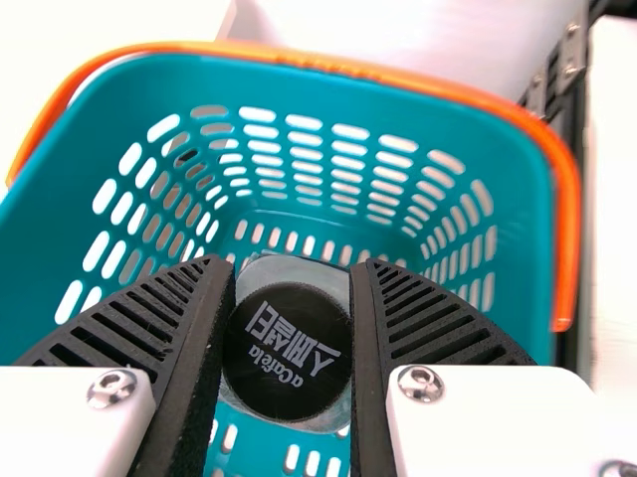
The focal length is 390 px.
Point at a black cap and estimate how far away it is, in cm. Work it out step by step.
Pixel: (289, 333)
Edge pixels: (287, 282), (287, 420)
Size in the image = 420 - 282 = 138 px
Actual size: about 3.7 cm
Distance = focal length * actual size / size in the image = 390 * 3.7 / 138 = 10.5 cm
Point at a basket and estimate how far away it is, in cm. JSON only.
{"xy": [233, 151], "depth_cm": 31.7}
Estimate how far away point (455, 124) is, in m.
0.228
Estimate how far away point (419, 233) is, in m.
0.342
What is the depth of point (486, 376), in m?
0.068
